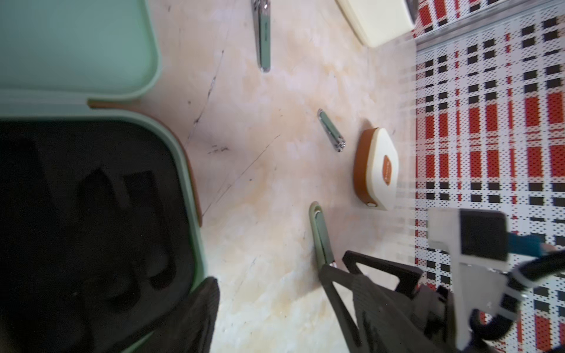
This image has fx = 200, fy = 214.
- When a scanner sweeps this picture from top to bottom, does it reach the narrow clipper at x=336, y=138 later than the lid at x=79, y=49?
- yes
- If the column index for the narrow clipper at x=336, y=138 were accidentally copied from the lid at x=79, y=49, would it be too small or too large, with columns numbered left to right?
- too small
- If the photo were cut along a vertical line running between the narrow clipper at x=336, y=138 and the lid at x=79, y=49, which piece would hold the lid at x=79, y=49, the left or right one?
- left
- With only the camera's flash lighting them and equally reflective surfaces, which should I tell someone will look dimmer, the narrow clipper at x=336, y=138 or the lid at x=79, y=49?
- the narrow clipper
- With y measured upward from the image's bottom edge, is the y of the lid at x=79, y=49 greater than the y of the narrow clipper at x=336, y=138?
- yes
